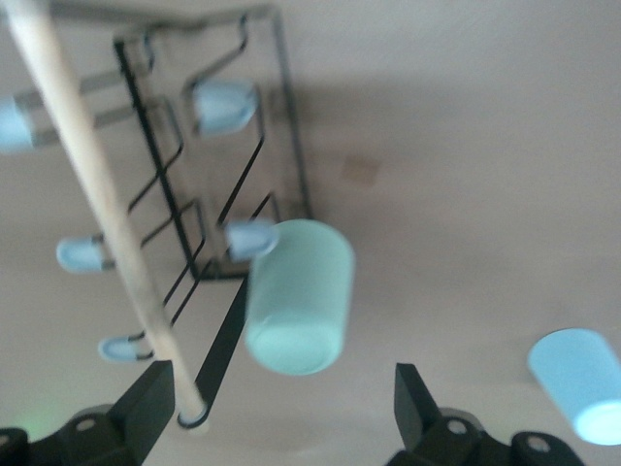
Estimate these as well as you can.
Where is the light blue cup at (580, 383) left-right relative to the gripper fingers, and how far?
About 25.4 centimetres to the right.
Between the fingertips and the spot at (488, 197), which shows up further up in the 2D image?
The spot at (488, 197) is further up in the 2D image.
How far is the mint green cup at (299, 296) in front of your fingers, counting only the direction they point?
6.3 centimetres forward.
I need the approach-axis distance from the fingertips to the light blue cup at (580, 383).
16.0 centimetres or so.
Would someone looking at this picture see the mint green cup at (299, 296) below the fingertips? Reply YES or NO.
NO.
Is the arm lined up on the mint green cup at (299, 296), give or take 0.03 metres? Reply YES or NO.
YES
